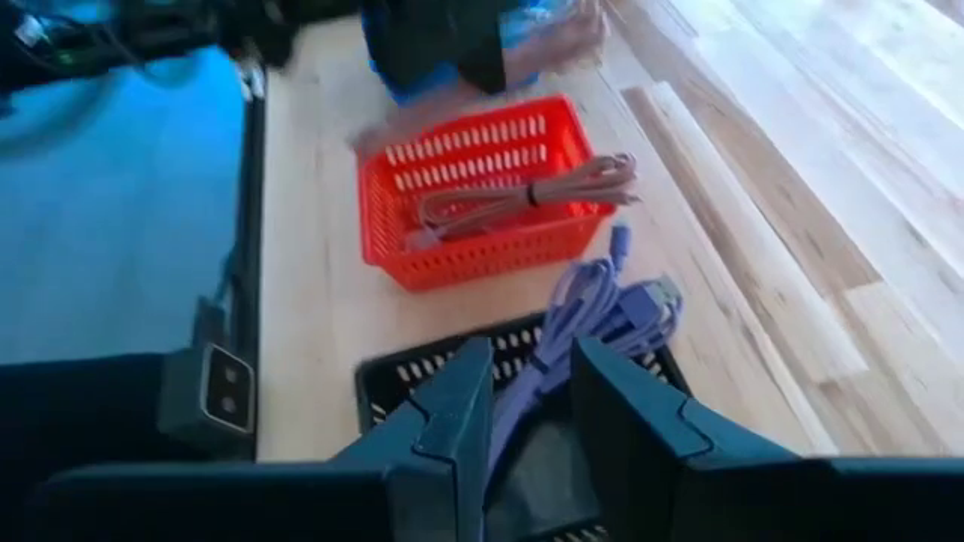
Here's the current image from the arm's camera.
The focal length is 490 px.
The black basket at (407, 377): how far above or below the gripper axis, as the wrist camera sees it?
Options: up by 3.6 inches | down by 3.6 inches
down by 3.6 inches

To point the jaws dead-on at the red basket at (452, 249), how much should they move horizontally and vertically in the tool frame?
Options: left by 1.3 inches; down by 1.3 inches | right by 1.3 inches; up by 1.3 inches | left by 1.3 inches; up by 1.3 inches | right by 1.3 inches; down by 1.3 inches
left by 1.3 inches; down by 1.3 inches

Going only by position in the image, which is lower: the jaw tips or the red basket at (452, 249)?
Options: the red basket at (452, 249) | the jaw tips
the jaw tips

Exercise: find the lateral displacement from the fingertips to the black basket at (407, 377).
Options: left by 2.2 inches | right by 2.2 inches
left by 2.2 inches

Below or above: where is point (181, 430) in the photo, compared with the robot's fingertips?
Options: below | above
below

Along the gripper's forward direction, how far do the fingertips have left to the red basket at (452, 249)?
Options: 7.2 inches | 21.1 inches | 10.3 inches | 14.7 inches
7.2 inches

